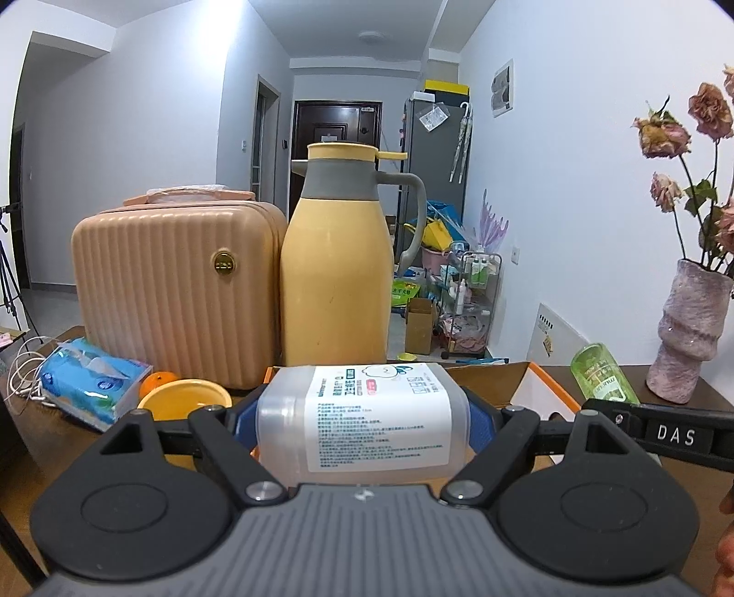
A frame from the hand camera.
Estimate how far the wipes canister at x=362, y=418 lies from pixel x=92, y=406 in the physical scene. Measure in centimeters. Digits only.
36.0
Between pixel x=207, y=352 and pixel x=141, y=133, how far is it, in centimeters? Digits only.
287.0
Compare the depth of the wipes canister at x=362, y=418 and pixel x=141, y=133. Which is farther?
pixel x=141, y=133
